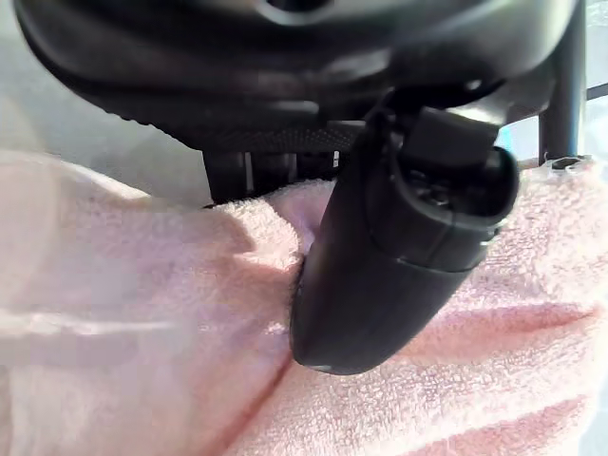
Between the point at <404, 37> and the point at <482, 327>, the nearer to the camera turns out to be the point at <404, 37>.
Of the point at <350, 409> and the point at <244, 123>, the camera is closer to the point at <244, 123>.
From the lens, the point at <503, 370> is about 8.6 cm away.
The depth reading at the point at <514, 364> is 8.6 cm.
